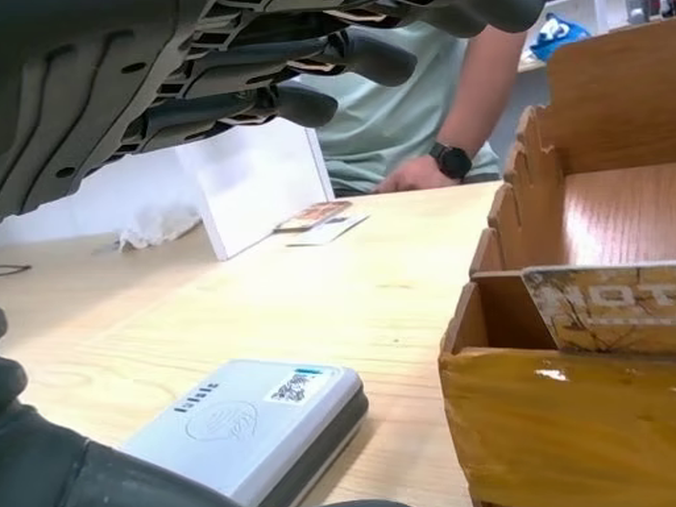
Where along the depth axis is the point at <626, 84>, counting from the camera? Give it in mm. 233
Tell me if the point at <600, 79> is nearer to the camera than 410mm. Yes
Which one's nearer, the point at <646, 385> or the point at <502, 299>? point at <646, 385>
Distance of the point at <626, 78> relative to the point at <605, 148>? Give it in mm. 31
distance from camera to the point at <605, 148>? Give it in mm. 249
What's the depth of the point at <626, 78> in this frame? Give it in mm. 233
